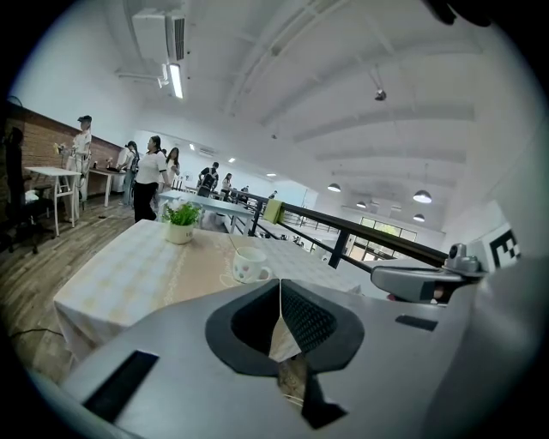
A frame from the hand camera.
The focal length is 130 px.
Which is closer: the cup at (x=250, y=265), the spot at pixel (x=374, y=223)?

cup at (x=250, y=265)

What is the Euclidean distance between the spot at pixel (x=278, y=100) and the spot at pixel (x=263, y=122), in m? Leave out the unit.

0.82

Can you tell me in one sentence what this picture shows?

A fisheye view from a gripper shows a table with a checked tablecloth, a mug and a potted plant, in a bright white room with people standing near other tables in the background.

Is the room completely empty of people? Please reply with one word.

No

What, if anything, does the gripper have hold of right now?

Nothing that can be clearly seen

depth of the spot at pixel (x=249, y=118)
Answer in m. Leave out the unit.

2.61

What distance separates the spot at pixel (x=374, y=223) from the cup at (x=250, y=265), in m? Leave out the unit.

4.60

